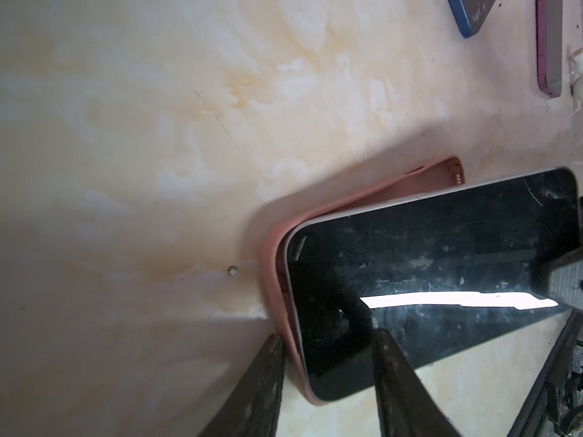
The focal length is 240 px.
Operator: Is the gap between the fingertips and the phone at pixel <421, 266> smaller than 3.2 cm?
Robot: no
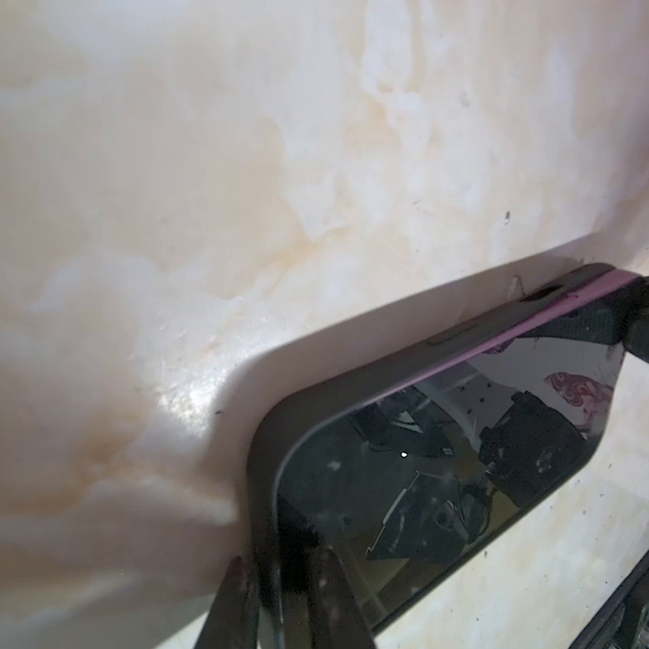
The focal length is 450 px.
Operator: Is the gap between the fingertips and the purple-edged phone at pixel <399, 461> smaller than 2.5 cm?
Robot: no
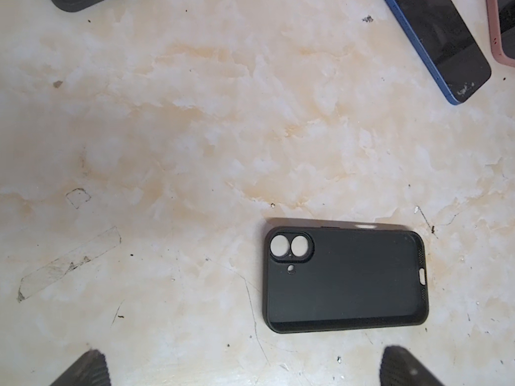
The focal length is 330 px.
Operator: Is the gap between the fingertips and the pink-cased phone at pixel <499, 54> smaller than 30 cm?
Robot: no
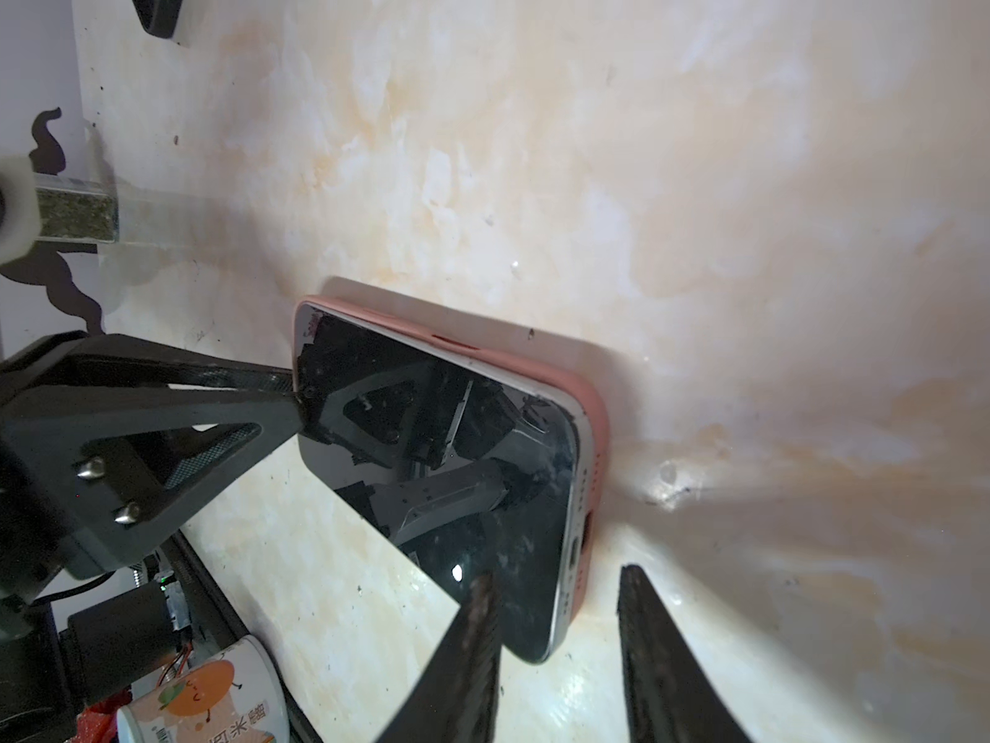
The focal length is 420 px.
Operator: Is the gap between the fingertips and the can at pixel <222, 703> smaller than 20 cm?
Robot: no
